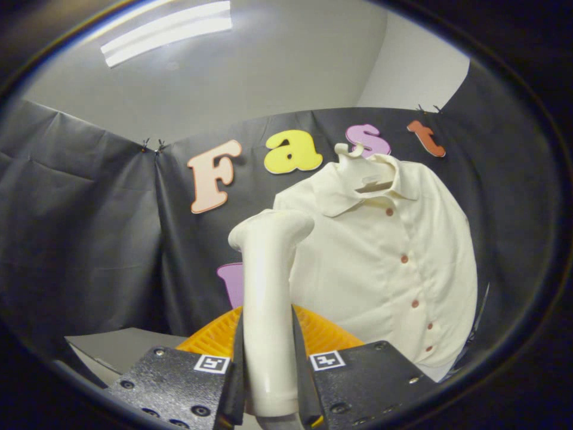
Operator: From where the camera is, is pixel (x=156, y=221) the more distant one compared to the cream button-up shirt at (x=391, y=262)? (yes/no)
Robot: yes
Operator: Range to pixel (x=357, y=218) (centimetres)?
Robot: Approximately 32.3 centimetres.
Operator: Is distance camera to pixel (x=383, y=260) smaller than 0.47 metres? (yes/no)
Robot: yes
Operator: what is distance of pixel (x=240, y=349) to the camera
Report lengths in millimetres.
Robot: I'd estimate 77 millimetres.
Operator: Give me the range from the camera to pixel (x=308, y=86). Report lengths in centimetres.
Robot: 172.7 centimetres, roughly.
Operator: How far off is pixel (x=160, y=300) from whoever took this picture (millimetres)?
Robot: 533 millimetres, roughly.
